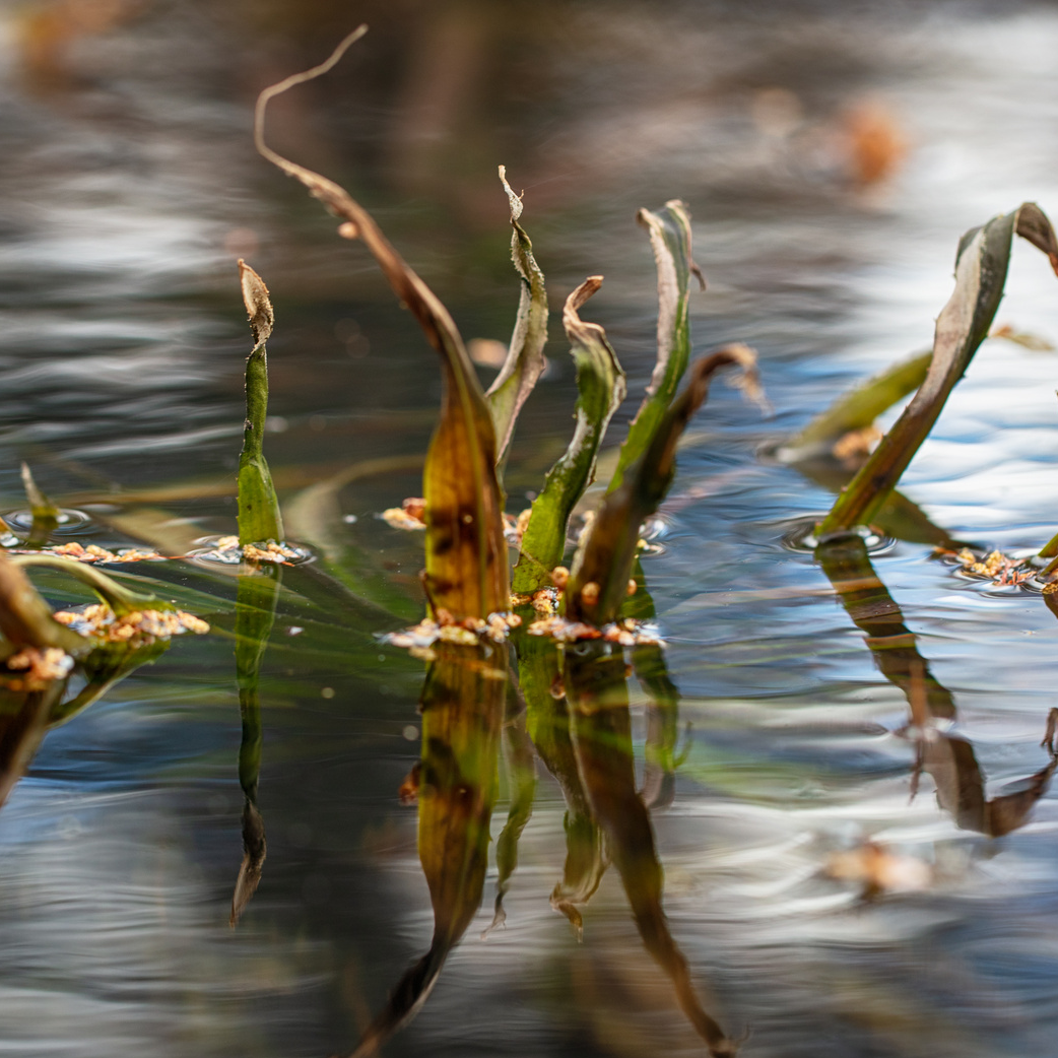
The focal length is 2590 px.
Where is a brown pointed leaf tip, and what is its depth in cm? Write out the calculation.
Location: (458, 421)
Edges: (312, 72), (499, 608)
Apparent size = sqrt((499 - 312)^2 + (608 - 72)^2) = 568 px
Physical size ≈ 10.8 cm
Distance = focal length * physical size / apparent size = 2590 * 10.8 / 568 = 49.2 cm
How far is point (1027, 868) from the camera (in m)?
0.447
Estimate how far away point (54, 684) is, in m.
0.494
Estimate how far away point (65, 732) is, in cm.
48.0
